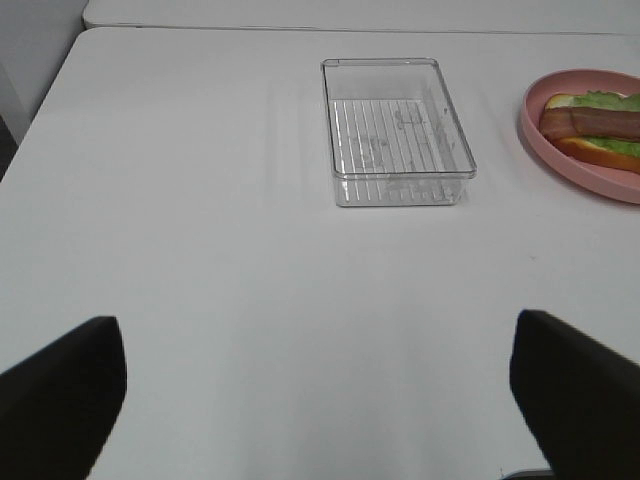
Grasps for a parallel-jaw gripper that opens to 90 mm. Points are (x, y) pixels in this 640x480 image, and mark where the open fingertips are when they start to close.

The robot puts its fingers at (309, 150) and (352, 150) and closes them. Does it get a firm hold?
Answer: Yes

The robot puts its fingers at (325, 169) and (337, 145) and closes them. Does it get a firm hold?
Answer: No

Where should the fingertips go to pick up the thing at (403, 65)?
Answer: [[420, 133], [467, 124]]

